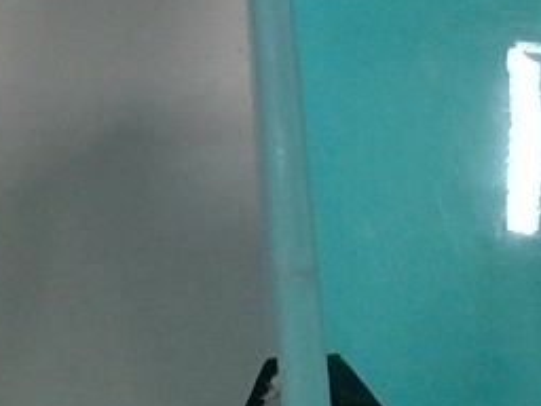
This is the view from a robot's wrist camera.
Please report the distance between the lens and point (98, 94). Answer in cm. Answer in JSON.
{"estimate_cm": 28.9}
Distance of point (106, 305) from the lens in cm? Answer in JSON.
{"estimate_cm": 25.6}
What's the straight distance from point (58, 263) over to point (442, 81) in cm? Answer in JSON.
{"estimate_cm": 13.5}
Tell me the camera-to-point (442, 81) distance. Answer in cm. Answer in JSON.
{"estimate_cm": 18.3}
